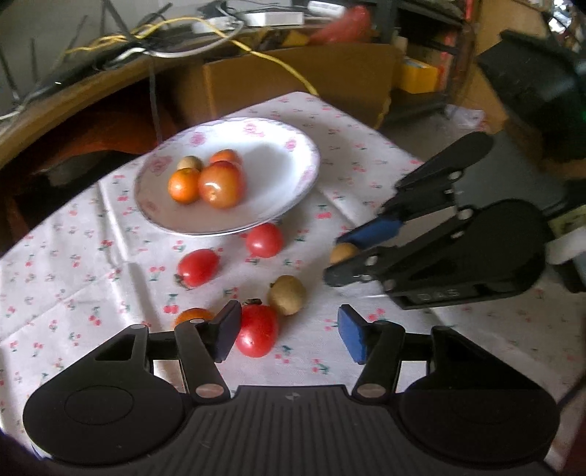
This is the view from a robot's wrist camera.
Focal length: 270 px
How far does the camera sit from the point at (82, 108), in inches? 9.4
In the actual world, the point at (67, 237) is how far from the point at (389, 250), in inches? 12.4
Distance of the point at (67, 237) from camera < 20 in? Yes.
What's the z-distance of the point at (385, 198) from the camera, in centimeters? 26.1
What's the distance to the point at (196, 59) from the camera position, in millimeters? 301
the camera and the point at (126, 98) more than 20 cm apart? Yes.
